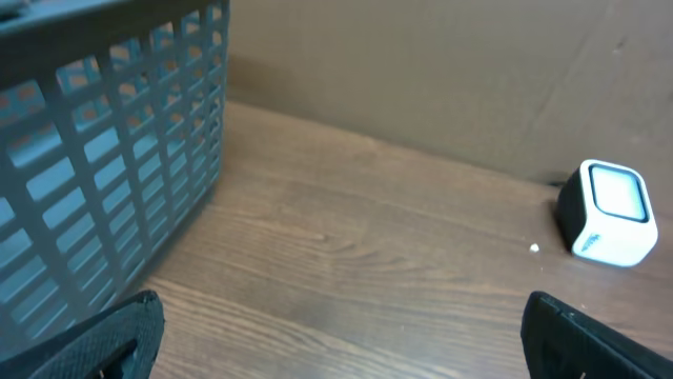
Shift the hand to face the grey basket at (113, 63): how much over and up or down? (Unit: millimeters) Left 136 millimetres, then up 51 millimetres.
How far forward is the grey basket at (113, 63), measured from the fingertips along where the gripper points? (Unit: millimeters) 147 millimetres.
